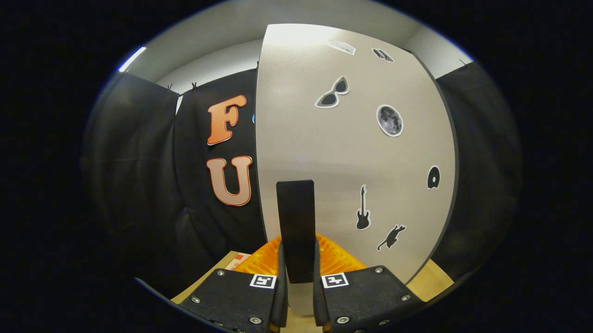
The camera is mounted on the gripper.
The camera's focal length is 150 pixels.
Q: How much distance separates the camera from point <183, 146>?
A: The depth of point <183, 146> is 77.4 cm.
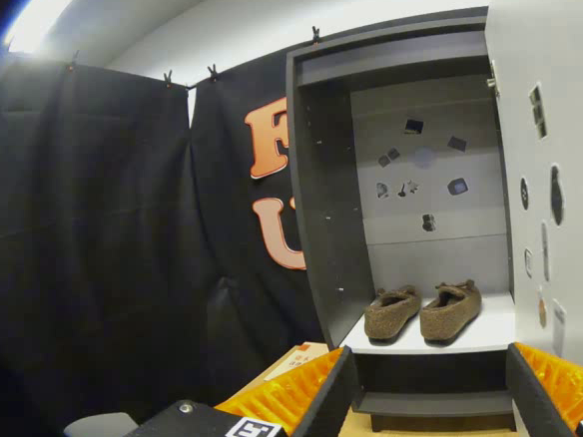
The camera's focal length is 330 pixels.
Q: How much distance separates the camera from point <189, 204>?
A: The depth of point <189, 204> is 128.2 cm.
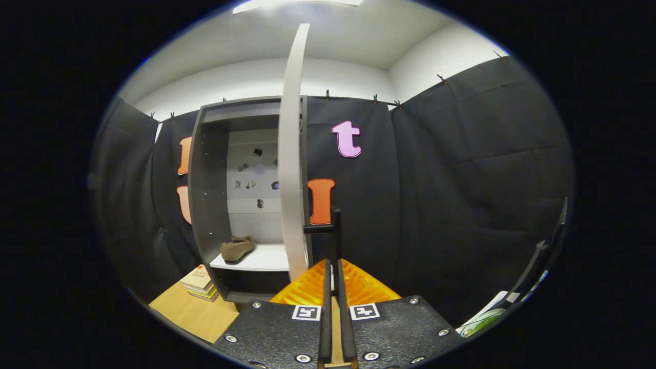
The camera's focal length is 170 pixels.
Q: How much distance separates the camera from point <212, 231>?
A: The depth of point <212, 231> is 48.3 cm.
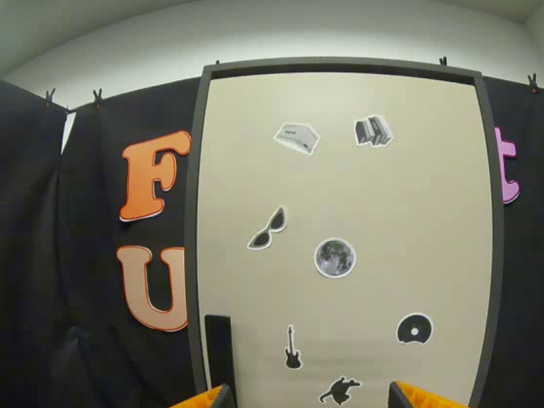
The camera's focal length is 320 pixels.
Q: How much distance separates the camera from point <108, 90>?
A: The depth of point <108, 90> is 116.6 cm.
